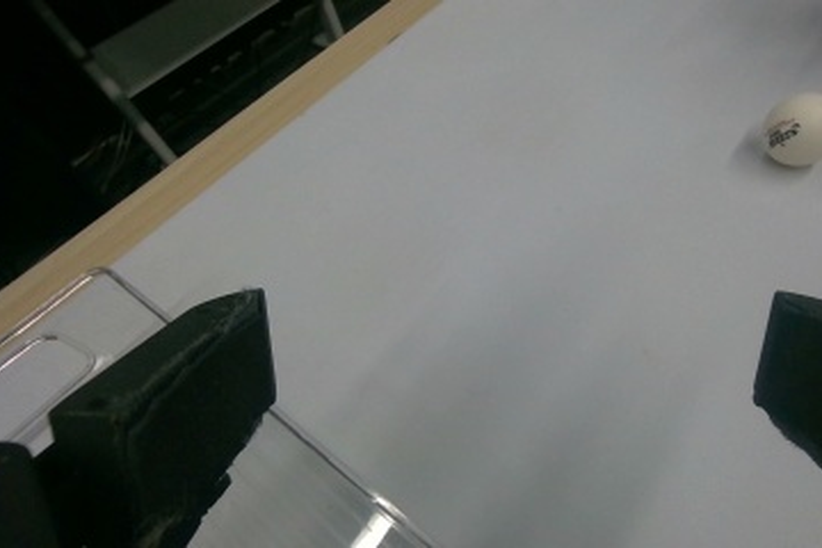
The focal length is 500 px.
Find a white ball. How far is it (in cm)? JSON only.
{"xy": [804, 124], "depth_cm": 26.4}
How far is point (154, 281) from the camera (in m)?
0.336
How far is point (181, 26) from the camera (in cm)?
163.3
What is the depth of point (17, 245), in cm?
120.0
